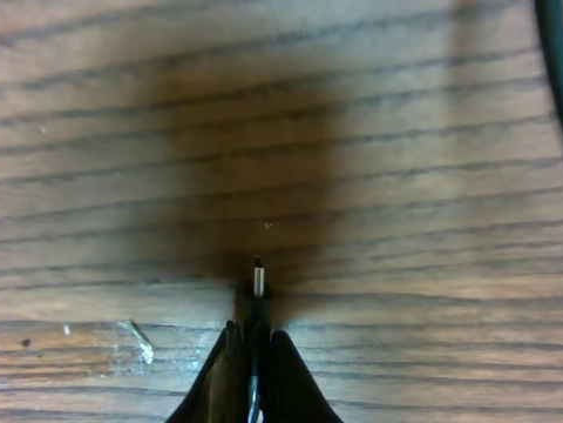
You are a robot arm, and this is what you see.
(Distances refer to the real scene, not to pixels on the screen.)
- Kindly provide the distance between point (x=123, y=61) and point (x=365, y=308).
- Around 86 mm.
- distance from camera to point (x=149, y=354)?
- Close to 106 mm.
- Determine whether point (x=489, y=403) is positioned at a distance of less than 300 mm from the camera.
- Yes
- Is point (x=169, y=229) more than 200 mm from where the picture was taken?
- No
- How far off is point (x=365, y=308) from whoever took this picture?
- Estimated at 104 mm.
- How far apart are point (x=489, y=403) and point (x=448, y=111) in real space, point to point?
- Roughly 86 mm.
